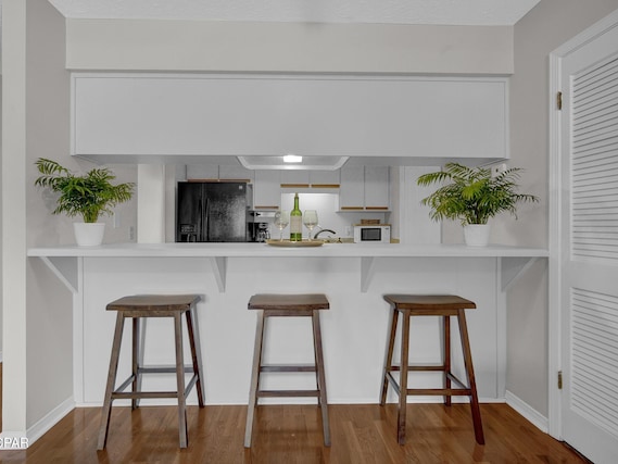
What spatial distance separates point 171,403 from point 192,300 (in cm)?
77

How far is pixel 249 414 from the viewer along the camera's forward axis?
6.55 ft

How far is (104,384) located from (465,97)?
284cm

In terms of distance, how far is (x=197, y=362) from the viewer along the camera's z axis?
7.66ft

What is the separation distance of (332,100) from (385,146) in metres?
0.42

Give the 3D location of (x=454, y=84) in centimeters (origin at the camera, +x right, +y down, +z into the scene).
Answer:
(89, -91, 251)

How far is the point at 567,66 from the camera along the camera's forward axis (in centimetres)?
207

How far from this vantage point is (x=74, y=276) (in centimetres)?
240

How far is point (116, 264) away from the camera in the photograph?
8.08 ft

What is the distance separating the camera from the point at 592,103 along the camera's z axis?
1928mm

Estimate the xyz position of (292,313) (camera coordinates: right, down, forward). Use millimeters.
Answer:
(-85, 422, 2094)

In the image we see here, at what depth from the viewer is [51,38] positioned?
2204 mm

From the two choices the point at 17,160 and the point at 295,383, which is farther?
the point at 295,383

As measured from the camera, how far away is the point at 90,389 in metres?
2.46

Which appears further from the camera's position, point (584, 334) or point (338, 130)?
point (338, 130)

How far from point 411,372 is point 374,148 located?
1421 millimetres

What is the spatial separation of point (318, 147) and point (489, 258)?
4.24ft

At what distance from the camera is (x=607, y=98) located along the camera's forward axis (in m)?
1.84

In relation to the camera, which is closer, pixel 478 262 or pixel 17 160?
pixel 17 160

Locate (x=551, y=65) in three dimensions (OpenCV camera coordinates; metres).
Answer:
(1.27, -0.87, 2.15)

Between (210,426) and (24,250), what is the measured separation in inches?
52.4
